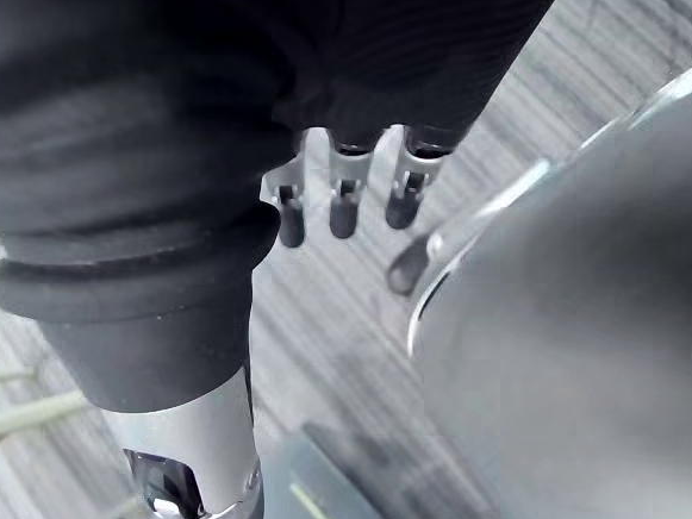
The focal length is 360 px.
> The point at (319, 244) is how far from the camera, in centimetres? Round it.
66 centimetres
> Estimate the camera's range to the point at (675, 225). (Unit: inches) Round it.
4 inches
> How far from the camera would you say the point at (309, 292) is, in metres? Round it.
0.67 metres
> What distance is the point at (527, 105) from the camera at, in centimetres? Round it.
57 centimetres
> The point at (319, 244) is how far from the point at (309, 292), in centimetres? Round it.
9 centimetres
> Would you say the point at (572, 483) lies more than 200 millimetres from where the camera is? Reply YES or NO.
NO
